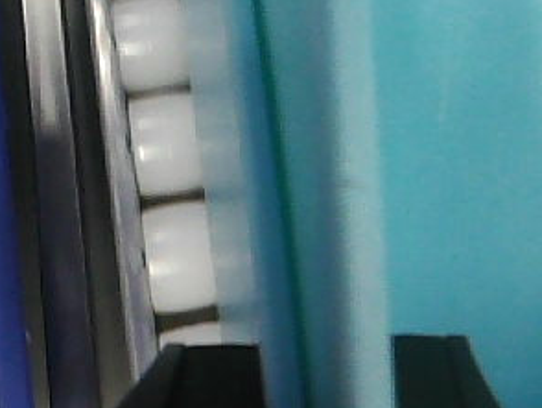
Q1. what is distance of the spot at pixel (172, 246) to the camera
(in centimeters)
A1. 26

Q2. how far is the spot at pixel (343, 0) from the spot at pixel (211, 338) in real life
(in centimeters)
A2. 19

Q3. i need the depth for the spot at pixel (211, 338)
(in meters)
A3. 0.26

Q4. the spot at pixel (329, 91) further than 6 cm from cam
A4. yes

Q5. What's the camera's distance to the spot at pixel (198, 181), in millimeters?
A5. 268

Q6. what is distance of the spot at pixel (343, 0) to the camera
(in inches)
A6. 3

